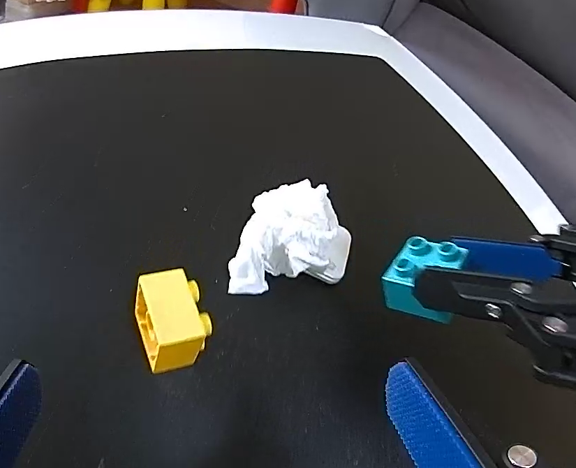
> Of pixel (x=461, y=371) and pixel (x=472, y=34), is the latter farther from the camera?
Yep
> Of the crumpled white tissue at (x=290, y=240) and the grey sofa at (x=524, y=6), is the latter farther from the camera?
Yep
> Of pixel (x=312, y=198) and the yellow brick at (x=172, y=320), is the latter farther from the camera?
Nope
> Of pixel (x=406, y=332) and pixel (x=375, y=455), is the latter farther from the camera?
Nope
> Give me the range from the camera to pixel (x=299, y=242). Answer in inches. Just the number.
8.1
> What's the z-distance of pixel (x=533, y=276) from the camera, in inches? Just the number.
6.9
> What distance separates the yellow brick at (x=172, y=320) from pixel (x=299, y=242), in inches? Just the number.
3.0
> Estimate, in the real 3D scene, the distance from pixel (x=461, y=371) to the grey sofa at (x=524, y=6). Answer in inches. Just the number.
39.4
